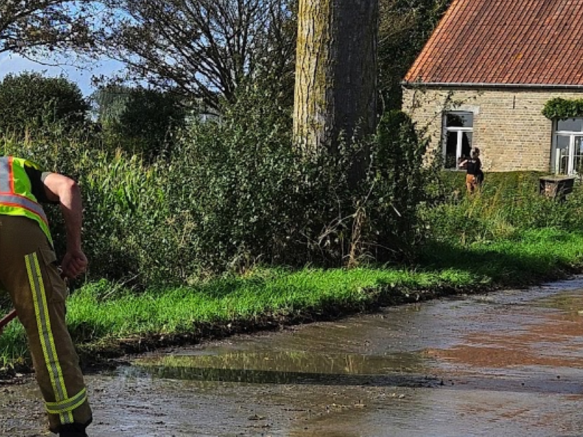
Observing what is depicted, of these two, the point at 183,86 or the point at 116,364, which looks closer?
the point at 116,364

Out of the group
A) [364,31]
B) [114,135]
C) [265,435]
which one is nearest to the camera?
[265,435]

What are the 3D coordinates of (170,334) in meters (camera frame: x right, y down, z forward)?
(-0.95, 0.91, 10.82)

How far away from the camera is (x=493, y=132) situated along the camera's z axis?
1729 inches

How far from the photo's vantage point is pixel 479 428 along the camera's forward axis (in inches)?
312

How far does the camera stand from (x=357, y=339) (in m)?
11.4

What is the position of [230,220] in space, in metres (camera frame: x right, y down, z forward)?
(-0.66, 0.02, 14.94)

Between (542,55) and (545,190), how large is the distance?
17212 millimetres

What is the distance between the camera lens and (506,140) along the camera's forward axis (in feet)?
144

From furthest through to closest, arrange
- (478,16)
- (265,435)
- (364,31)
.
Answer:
1. (478,16)
2. (364,31)
3. (265,435)

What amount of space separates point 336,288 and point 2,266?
7138 mm

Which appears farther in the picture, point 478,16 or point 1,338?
point 478,16

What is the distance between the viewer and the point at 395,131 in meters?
16.0

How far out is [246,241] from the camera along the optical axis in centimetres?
1506

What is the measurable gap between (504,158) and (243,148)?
98.2 ft

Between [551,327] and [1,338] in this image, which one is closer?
[1,338]

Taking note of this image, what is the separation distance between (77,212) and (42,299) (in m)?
0.46

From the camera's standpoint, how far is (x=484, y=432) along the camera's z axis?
25.7 feet

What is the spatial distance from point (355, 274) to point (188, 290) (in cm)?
236

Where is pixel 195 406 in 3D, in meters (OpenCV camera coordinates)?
(-0.58, 1.13, 8.28)

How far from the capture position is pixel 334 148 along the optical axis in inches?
610

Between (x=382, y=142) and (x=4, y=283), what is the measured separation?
31.3 ft

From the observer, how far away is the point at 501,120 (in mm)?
43740
